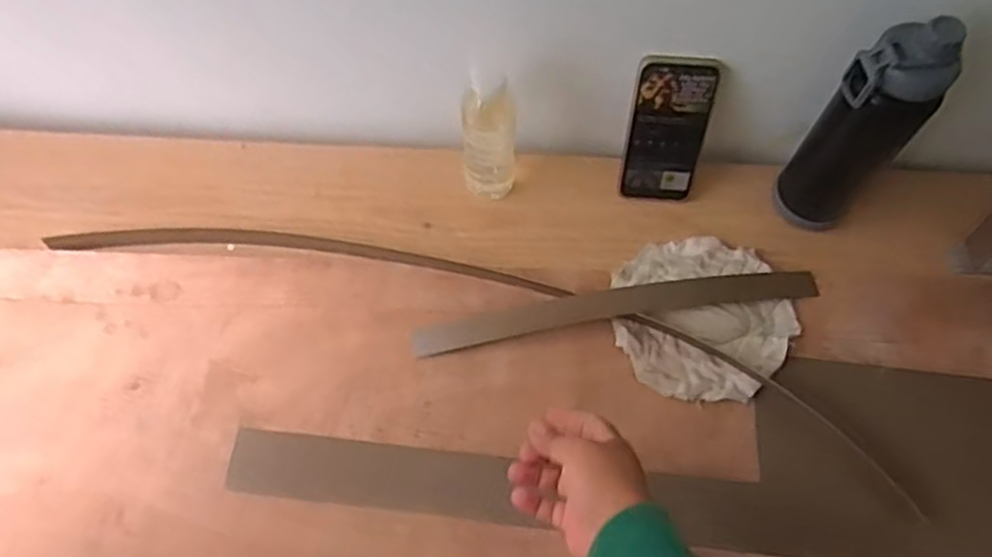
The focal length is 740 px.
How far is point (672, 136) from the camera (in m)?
0.774
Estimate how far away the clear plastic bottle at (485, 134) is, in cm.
76.4
